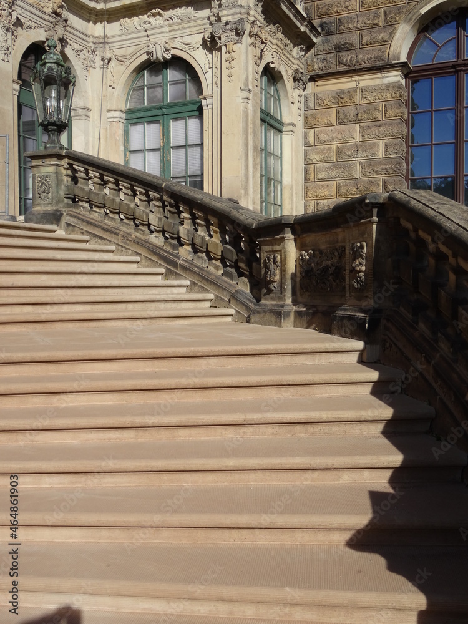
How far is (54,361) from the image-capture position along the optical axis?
4680mm

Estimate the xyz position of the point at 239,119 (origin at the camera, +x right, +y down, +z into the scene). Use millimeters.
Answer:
(97, -3517, 11094)

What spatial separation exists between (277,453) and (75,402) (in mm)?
1579

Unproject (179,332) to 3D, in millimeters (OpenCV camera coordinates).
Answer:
(-495, 189, 5500)

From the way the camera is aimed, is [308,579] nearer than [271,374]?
Yes

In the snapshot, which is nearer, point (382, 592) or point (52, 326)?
point (382, 592)

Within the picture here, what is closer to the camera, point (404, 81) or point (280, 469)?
point (280, 469)

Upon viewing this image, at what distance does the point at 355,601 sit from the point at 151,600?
2.90 feet

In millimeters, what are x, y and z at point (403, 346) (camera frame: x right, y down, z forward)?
(1213, 248, 4348)

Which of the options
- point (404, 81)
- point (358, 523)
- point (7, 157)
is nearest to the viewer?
point (358, 523)

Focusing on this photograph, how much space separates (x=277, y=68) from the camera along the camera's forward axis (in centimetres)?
1207

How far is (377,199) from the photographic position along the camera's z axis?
4590 millimetres

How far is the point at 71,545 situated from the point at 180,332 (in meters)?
2.59

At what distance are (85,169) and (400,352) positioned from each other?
5.73m

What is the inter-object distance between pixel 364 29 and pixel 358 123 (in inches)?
72.1

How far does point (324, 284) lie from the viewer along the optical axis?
18.4ft

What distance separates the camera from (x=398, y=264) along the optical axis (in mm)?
4594

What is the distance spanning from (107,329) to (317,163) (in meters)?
8.51

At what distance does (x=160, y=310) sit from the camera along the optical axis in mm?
6320

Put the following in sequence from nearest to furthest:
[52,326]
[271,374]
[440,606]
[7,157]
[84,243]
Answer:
[440,606] → [271,374] → [52,326] → [84,243] → [7,157]

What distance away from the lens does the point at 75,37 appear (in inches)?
479

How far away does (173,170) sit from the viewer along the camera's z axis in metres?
12.4

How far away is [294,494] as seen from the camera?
3352 mm
